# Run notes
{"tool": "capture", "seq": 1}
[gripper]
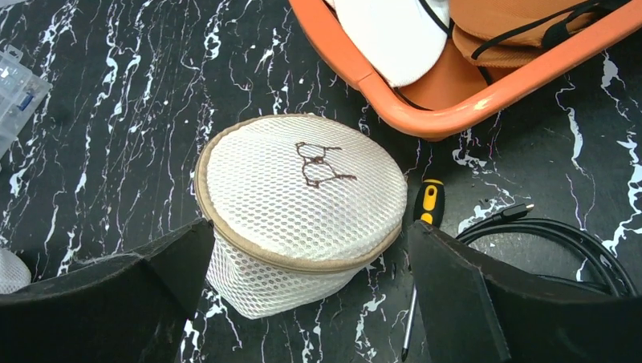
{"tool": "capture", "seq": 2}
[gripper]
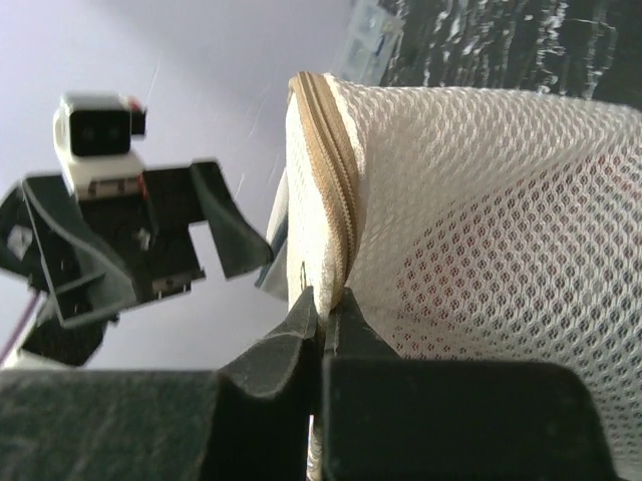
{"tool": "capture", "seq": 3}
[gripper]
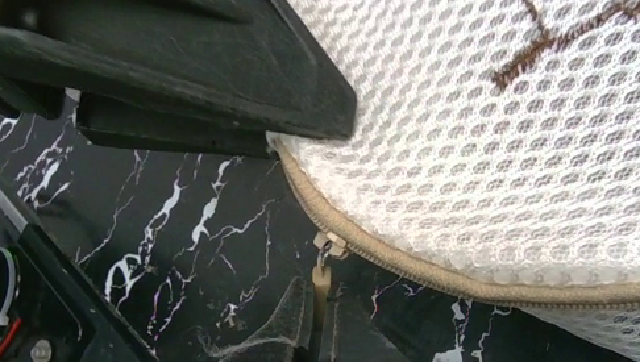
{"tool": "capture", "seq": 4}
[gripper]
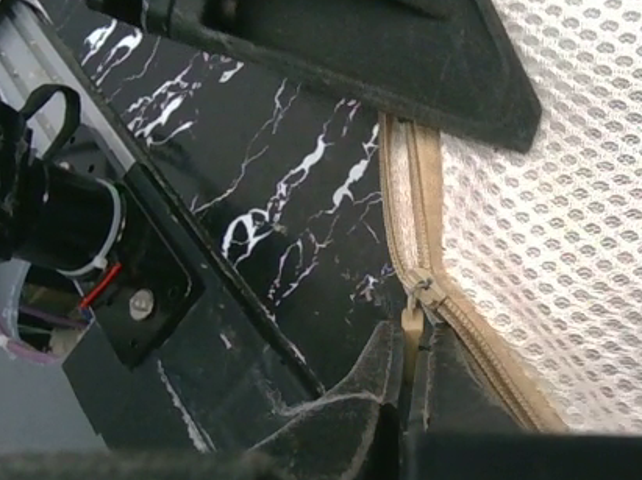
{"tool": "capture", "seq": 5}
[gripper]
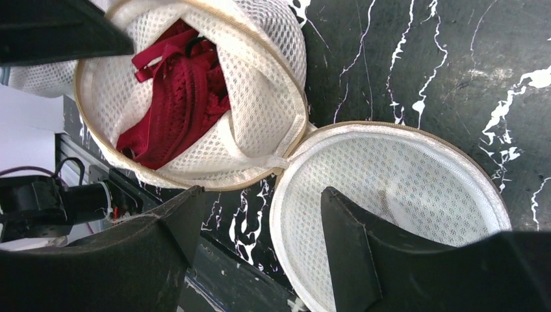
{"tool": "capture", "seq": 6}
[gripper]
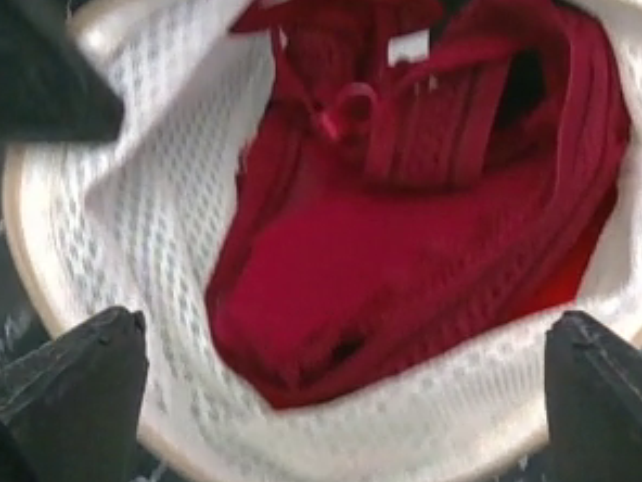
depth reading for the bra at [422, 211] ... 26 cm
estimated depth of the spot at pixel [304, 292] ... 25 cm
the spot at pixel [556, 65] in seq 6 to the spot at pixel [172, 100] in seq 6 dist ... 10 cm
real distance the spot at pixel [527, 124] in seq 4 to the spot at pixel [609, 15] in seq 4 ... 3 cm
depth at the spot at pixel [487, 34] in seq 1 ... 28 cm
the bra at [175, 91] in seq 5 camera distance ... 18 cm
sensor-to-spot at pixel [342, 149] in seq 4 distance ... 38 cm
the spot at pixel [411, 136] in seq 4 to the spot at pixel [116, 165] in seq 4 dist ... 38 cm
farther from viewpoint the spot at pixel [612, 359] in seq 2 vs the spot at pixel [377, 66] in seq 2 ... The spot at pixel [377, 66] in seq 2
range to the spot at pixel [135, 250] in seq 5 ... 7 cm
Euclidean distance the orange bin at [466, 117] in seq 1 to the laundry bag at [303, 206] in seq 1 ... 12 cm
